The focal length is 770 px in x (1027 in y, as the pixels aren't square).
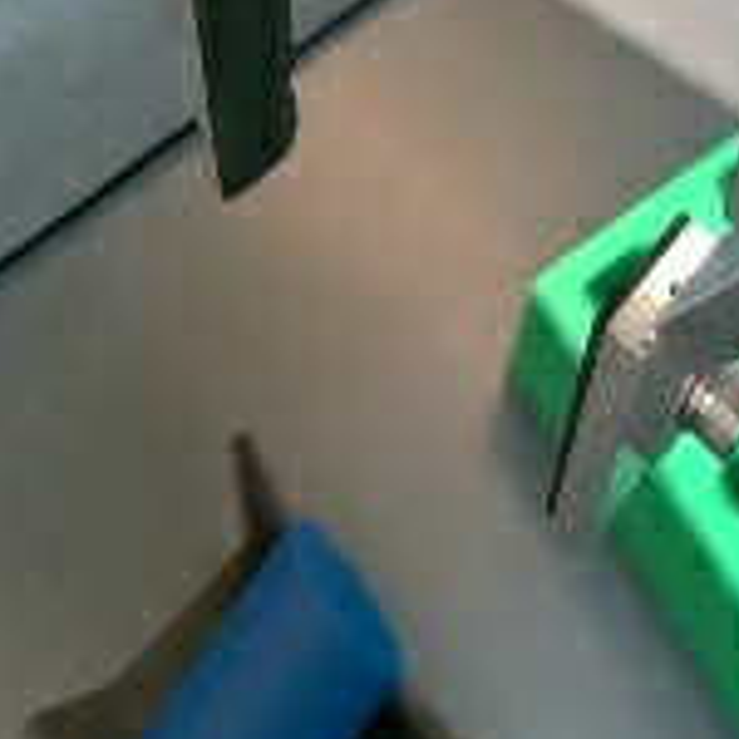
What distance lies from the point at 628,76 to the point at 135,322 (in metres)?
0.305

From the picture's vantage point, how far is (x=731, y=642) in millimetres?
297

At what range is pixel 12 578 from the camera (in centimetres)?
32.2

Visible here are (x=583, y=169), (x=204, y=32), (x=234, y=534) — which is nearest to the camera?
(x=204, y=32)

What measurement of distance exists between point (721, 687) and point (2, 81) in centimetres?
38.8

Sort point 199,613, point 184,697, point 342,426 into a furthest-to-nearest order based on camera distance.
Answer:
1. point 342,426
2. point 199,613
3. point 184,697

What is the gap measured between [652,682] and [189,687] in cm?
19.4

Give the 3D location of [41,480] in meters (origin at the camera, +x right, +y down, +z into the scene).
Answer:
(-0.147, 0.038, 0.341)

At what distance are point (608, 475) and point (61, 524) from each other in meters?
0.277

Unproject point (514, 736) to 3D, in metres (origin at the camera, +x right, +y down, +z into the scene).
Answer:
(0.060, 0.113, 0.307)

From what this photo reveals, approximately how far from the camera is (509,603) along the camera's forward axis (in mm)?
330

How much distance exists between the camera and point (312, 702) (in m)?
0.230

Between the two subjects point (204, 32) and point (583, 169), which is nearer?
point (204, 32)

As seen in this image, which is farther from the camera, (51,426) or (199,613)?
(51,426)

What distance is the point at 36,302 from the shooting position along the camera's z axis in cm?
37.9

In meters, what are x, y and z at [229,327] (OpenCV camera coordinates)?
(-0.069, -0.015, 0.380)

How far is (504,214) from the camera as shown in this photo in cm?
42.0

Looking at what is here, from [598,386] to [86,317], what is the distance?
12.36 inches

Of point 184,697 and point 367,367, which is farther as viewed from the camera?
point 367,367

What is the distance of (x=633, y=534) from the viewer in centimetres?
33.3

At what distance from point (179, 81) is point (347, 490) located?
0.194m

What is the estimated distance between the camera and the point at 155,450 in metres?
0.350

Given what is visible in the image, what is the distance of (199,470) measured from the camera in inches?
13.69
